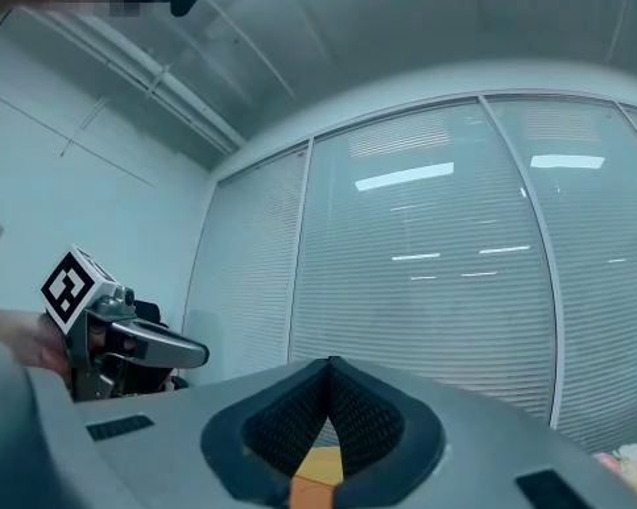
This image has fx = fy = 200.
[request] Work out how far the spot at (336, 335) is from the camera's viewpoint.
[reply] About 31.2 inches.
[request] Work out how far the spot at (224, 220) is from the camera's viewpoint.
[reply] About 58.2 inches.
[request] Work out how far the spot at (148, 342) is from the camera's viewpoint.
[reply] About 5.7 inches.
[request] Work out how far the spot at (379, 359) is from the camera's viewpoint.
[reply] About 26.6 inches.
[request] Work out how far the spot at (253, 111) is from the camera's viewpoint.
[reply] About 75.5 inches.
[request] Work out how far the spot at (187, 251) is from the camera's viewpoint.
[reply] About 63.1 inches.
